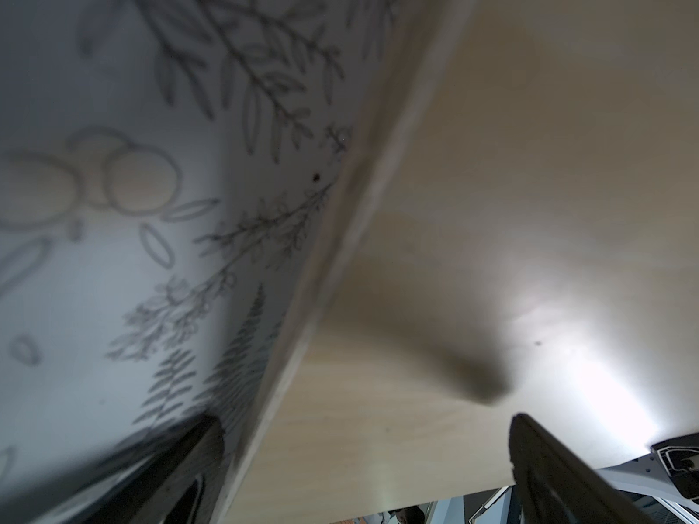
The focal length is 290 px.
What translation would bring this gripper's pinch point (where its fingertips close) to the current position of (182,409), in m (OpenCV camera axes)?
(-0.048, -0.014, -0.016)

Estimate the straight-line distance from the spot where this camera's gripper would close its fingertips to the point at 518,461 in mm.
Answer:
47

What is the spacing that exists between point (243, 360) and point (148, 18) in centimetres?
8.0

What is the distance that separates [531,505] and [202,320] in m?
0.099

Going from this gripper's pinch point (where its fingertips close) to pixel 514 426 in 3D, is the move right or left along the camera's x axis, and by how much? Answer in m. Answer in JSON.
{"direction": "right", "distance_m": 0.045}

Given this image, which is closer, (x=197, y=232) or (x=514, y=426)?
(x=197, y=232)

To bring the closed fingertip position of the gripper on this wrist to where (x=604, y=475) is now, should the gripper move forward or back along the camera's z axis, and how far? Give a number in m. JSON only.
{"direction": "forward", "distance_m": 0.282}

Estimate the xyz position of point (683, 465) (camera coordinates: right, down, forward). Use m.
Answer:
(0.338, 0.193, 0.283)

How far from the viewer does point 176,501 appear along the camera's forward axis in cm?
8.1

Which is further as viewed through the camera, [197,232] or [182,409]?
[182,409]

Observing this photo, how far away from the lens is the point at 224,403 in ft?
0.322

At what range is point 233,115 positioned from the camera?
44 mm

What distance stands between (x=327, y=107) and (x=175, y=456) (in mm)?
89

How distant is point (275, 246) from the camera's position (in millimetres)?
70

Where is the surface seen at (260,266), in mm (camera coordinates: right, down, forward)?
(-21, 1, 70)

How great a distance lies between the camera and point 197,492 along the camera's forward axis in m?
0.089

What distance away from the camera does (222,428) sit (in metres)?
0.107

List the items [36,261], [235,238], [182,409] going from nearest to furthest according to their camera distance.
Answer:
[36,261] < [235,238] < [182,409]

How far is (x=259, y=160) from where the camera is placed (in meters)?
0.052

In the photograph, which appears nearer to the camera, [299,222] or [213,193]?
[213,193]

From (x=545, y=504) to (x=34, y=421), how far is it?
0.112m

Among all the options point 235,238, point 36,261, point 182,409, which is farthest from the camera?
point 182,409

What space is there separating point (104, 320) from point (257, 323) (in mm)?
41

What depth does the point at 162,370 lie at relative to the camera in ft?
0.211

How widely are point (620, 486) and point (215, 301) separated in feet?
1.923

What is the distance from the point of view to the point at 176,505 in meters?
0.083

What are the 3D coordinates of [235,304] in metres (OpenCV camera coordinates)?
(-0.027, 0.009, 0.071)
